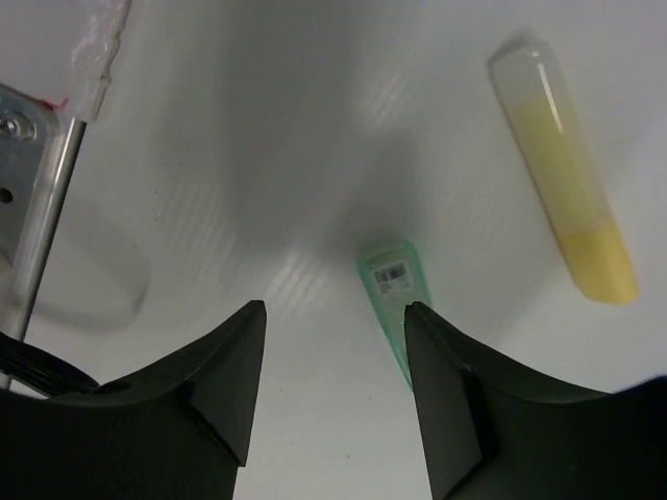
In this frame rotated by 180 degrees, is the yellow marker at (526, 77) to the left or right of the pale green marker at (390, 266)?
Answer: left
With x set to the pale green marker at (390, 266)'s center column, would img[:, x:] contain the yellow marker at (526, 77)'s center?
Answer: yes
